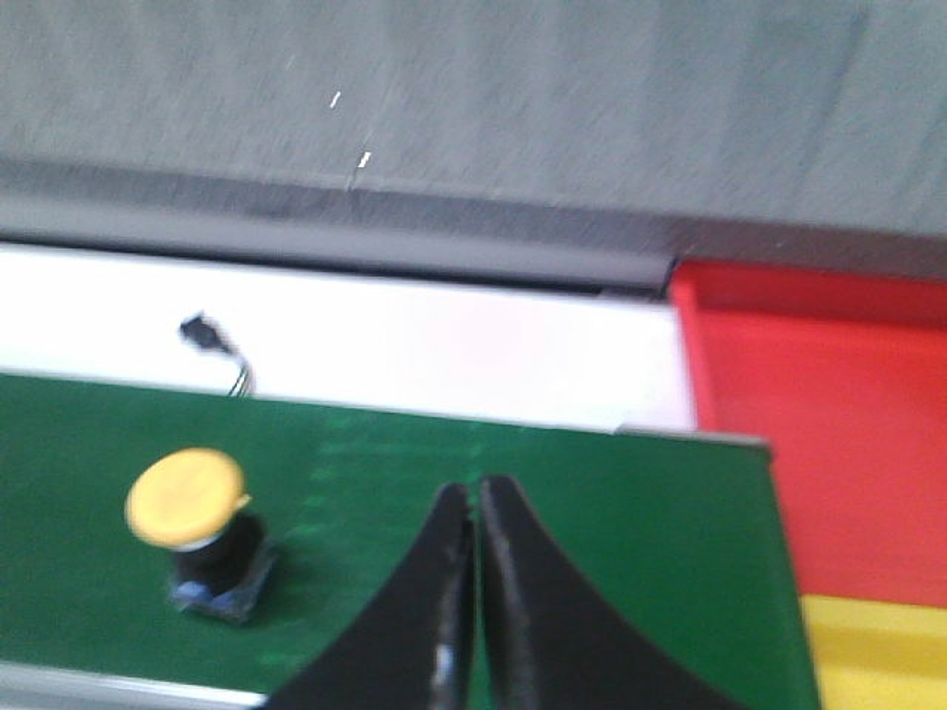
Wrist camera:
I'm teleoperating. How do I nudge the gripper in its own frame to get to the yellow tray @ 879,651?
7.7 inches to the right / 7.7 inches down / 7.2 inches forward
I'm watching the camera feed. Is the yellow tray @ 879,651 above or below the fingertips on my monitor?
Below
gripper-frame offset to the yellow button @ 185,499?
4.1 inches to the left / 3.0 inches down / 5.0 inches forward
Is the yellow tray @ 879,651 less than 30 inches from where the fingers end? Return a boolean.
True
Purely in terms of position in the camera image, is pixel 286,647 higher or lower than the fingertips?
Lower
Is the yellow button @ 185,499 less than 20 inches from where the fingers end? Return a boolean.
True
